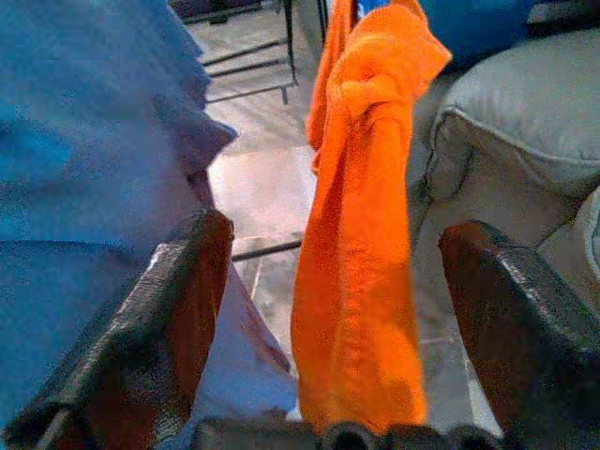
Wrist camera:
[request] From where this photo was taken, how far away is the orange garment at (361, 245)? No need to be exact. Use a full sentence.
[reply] The range from the camera to the orange garment at (361, 245) is 11 centimetres.
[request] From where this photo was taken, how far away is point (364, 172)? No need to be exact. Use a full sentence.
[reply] The range from the camera to point (364, 172) is 11 centimetres.
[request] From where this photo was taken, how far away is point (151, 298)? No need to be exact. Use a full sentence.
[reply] The range from the camera to point (151, 298) is 6 centimetres.
